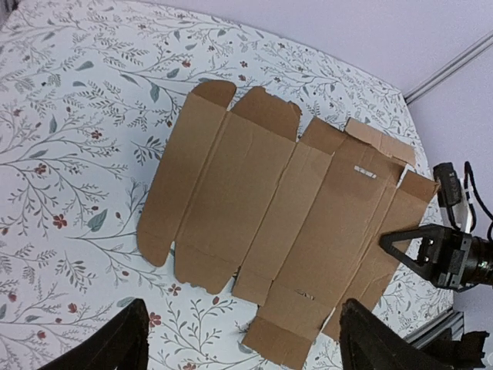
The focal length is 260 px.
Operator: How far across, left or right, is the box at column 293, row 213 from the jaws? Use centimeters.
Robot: Around 5.6 centimeters to the right.
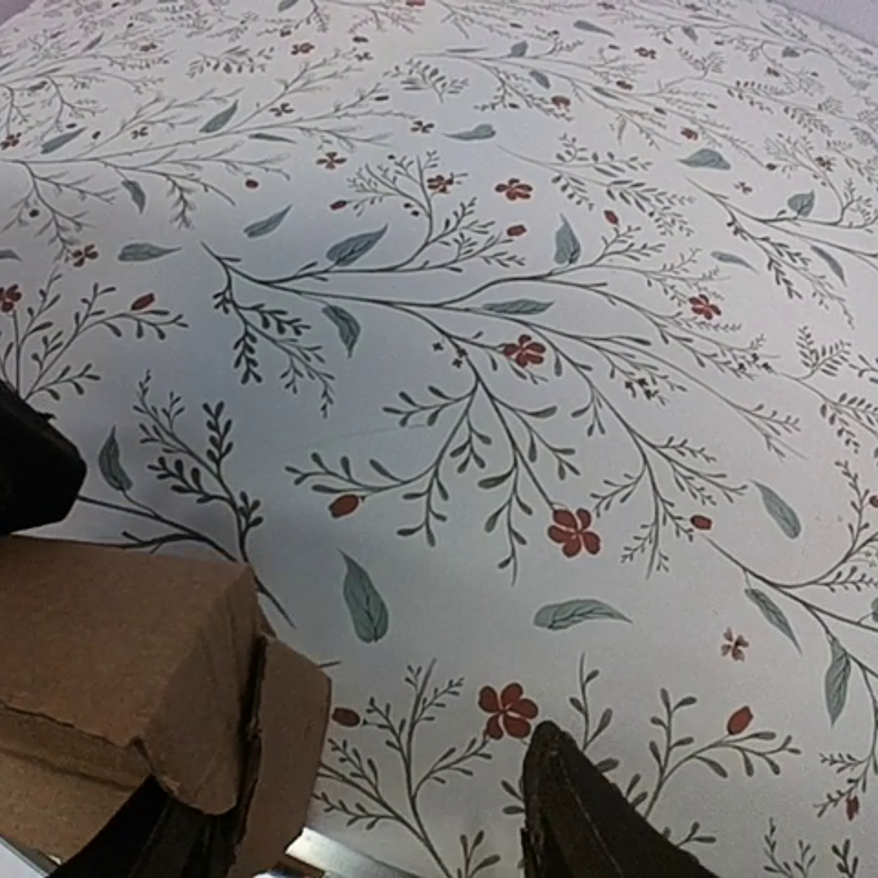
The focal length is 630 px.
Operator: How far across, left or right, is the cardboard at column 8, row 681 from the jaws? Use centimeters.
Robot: Around 4.6 centimeters to the left.
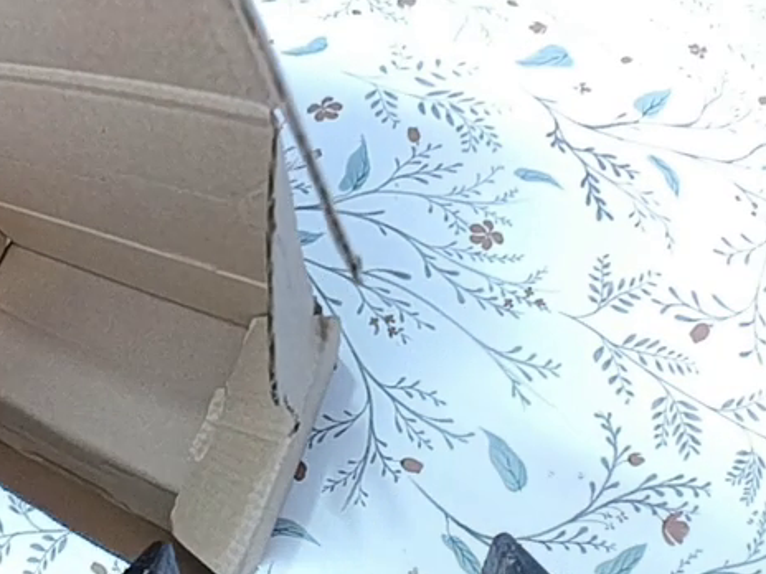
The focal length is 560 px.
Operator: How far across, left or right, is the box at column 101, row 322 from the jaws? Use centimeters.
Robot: Around 10.1 centimeters to the left.
